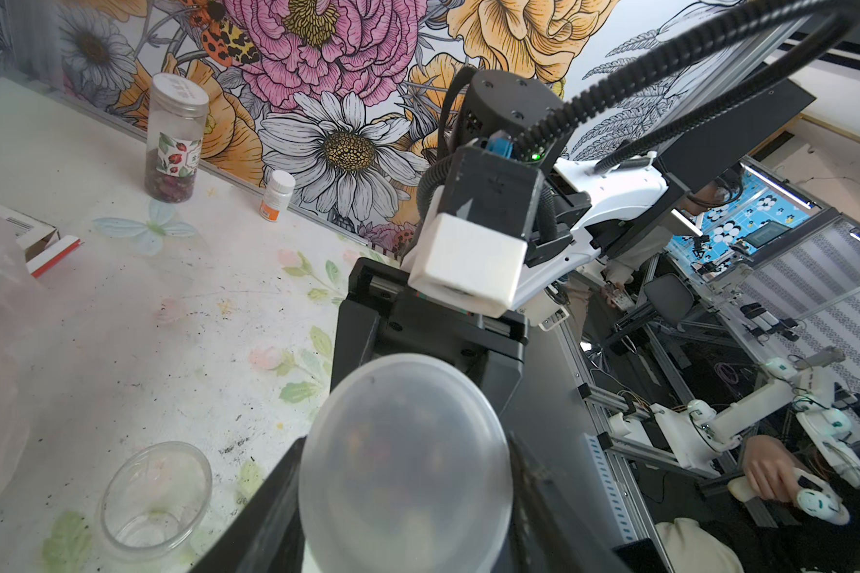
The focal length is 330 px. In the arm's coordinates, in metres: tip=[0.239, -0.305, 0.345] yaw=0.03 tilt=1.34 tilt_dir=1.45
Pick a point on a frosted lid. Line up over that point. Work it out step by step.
Frosted lid: pixel (404, 454)
Spot straight below the gripper: (411, 457)
Gap right in the picture ≈ -0.009 m
Gap up in the picture ≈ -0.005 m
Picture right, in the arm's axes = (cos(yaw), sin(yaw)) = (cos(0.03), sin(0.03)) = (1.000, 0.030)
Picture up, in the arm's axes = (-sin(yaw), cos(yaw)) = (-0.030, 1.000)
Move = gap right × picture right + gap up × picture up = -0.009 × (1.000, 0.030) + (-0.005) × (-0.030, 1.000) = (-0.009, -0.005) m
Target = tip + move = (0.239, -0.305) + (-0.009, -0.005) = (0.230, -0.310) m
Distance to move = √((-0.009)² + (-0.005)²) = 0.010 m
Lined up before the move (within 0.02 m)? 0.010 < 0.02, so yes
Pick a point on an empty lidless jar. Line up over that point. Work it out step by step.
Empty lidless jar: pixel (157, 499)
Spot straight below the gripper: (411, 457)
Gap right in the picture ≈ -0.061 m
Gap up in the picture ≈ 0.019 m (measured in the arm's xy plane; from this camera angle, the point appears below the landing spot)
Picture right, in the arm's axes = (cos(yaw), sin(yaw)) = (cos(0.03), sin(0.03)) = (1.000, 0.030)
Picture up, in the arm's axes = (-sin(yaw), cos(yaw)) = (-0.030, 1.000)
Move = gap right × picture right + gap up × picture up = -0.061 × (1.000, 0.030) + 0.019 × (-0.030, 1.000) = (-0.062, 0.017) m
Target = tip + move = (0.239, -0.305) + (-0.062, 0.017) = (0.177, -0.288) m
Distance to move = √((-0.062)² + 0.017²) = 0.064 m
Lined up before the move (within 0.02 m)? 0.064 ≥ 0.02, so no
